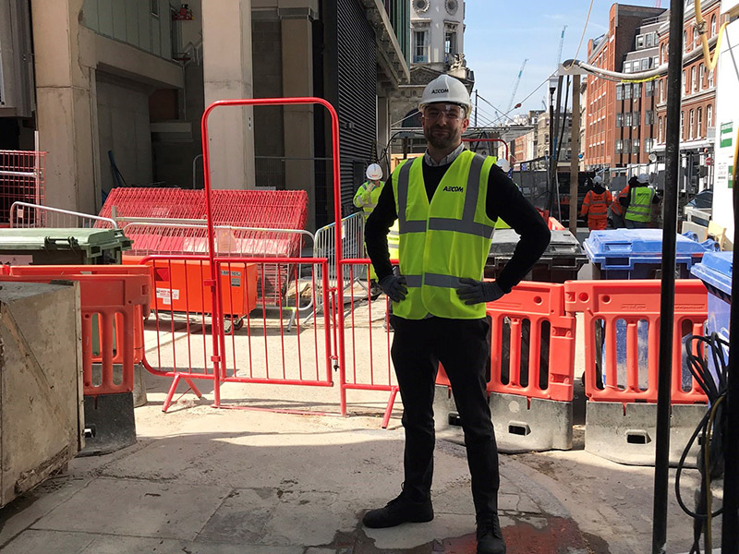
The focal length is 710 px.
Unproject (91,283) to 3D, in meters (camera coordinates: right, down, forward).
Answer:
(-1.96, 0.04, 5.00)

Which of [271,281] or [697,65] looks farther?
[697,65]

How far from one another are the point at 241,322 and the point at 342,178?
931 cm

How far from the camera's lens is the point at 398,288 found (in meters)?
3.38

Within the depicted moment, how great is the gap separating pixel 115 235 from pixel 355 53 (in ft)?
49.9

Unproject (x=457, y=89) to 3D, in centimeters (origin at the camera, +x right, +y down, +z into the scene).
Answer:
(41, -87, 329)

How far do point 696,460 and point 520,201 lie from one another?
2547mm

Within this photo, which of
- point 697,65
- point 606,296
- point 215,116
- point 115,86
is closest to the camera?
point 606,296

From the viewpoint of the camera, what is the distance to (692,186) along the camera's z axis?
29641 mm

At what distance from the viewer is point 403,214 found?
3.39 m

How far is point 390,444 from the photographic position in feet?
15.6

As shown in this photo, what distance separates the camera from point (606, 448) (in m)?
4.81

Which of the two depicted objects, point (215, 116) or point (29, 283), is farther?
point (215, 116)

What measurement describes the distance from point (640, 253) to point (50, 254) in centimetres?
535

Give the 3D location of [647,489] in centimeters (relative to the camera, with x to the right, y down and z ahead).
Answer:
(167, 128, 427)

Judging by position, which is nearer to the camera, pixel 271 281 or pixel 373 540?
pixel 373 540

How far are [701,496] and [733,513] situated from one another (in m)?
0.52

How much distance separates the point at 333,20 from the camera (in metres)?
17.2

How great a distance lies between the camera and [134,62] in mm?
16016

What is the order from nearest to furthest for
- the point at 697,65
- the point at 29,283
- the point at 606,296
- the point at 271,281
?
the point at 29,283, the point at 606,296, the point at 271,281, the point at 697,65

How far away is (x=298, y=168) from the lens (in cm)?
1664

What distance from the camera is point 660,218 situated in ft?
52.5

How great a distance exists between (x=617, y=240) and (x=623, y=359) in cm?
149
